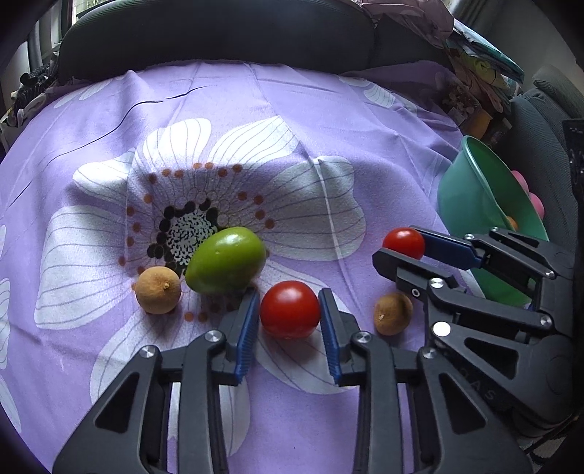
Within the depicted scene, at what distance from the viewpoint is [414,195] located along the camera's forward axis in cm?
16.0

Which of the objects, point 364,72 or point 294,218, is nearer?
point 294,218

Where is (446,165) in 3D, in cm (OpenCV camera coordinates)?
(21.4, -10.2, 24.7)

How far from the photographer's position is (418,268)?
10.3cm

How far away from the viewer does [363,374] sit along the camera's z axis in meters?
0.06

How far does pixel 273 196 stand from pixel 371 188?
7.5 centimetres

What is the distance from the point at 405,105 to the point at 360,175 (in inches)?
10.96

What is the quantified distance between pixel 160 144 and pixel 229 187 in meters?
0.07

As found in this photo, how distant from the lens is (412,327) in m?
0.13

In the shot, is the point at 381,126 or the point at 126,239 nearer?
the point at 126,239

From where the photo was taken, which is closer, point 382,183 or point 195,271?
point 195,271

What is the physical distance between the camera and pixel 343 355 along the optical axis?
71 mm

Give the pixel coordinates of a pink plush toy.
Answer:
[535,201]

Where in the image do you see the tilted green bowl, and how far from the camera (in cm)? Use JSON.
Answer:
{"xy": [474, 205], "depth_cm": 13.1}

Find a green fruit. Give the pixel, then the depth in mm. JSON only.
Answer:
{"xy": [226, 264], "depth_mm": 106}

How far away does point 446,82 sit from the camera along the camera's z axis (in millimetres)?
373

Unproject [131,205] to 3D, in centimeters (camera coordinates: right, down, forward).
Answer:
(-9.8, -2.0, 10.9)

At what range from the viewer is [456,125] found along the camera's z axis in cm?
33.6

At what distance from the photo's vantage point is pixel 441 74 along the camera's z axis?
363mm

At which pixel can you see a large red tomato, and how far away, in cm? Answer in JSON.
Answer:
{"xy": [291, 308], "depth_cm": 10.2}
